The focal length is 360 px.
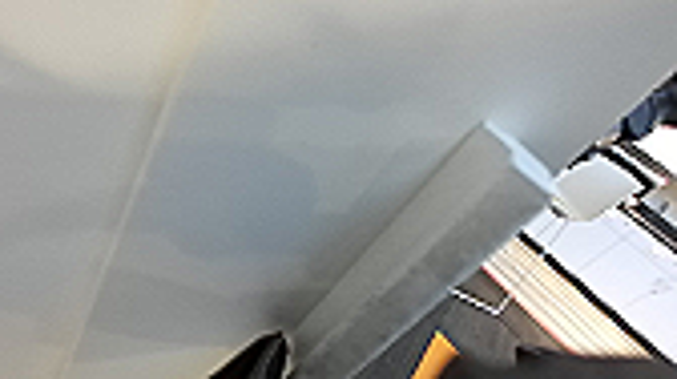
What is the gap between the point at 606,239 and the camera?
3809 mm

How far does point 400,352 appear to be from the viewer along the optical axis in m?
1.61

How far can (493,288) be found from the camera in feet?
8.35

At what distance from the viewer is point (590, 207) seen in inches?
76.06

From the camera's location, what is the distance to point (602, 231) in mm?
3841

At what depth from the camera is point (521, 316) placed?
2475mm
